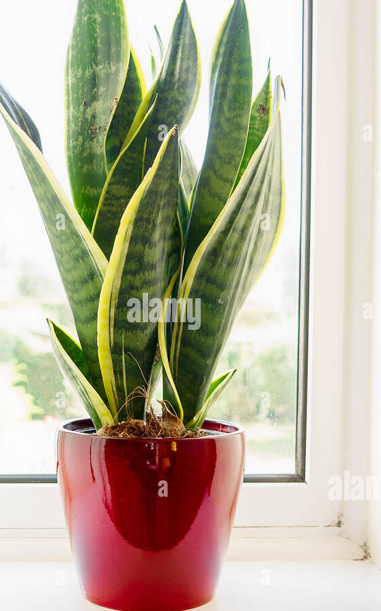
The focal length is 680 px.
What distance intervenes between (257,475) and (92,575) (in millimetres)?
312

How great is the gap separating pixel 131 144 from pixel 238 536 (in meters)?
0.53

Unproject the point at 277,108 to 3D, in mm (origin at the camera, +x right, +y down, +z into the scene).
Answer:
(79, -179, 633)

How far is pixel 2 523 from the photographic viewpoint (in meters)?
0.86

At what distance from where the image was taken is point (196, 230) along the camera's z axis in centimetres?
69

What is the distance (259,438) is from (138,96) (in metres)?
0.47

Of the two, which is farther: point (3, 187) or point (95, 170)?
point (3, 187)

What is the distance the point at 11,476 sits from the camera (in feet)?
2.90

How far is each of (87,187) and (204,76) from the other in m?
0.40

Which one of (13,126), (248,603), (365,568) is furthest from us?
(365,568)

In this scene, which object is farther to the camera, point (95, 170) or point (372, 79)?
point (372, 79)

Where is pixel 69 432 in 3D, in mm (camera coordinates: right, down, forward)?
(-121, 126, 667)

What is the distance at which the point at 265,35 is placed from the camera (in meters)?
0.94

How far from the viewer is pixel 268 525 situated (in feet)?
2.92

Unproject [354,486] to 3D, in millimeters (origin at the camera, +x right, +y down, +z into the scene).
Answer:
(218, 240, 897)

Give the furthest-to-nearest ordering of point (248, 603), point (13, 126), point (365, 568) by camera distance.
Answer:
point (365, 568) → point (248, 603) → point (13, 126)

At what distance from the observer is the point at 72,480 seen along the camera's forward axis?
26.0 inches

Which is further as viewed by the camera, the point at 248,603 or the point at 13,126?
the point at 248,603

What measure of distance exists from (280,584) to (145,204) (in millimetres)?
477

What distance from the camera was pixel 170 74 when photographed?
67cm

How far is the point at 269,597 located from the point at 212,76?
560mm

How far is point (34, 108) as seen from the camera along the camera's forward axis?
910mm

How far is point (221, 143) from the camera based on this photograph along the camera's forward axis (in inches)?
26.6
